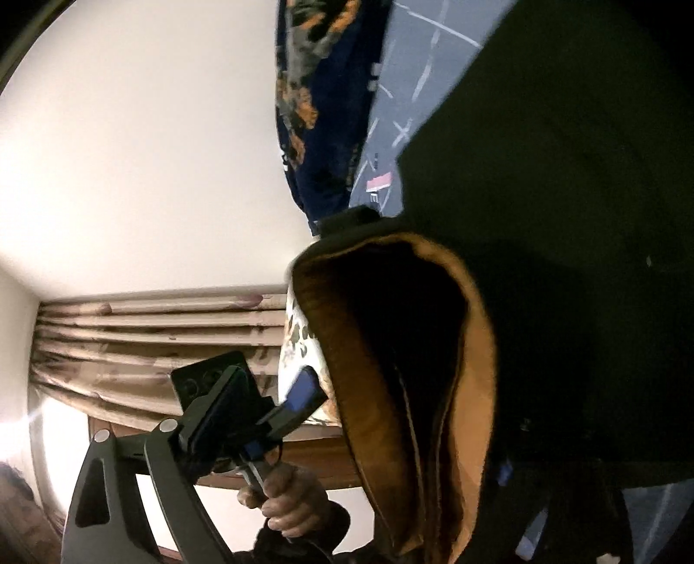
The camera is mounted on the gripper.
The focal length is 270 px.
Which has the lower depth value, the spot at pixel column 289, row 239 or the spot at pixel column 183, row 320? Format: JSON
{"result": "spot at pixel column 289, row 239"}

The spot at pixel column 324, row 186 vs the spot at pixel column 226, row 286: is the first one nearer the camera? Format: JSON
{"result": true}

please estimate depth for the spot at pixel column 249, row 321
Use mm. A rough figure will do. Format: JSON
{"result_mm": 1139}

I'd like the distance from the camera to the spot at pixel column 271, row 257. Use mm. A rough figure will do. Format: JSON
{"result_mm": 1024}

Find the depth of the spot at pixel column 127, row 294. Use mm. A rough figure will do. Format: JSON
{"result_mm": 1151}

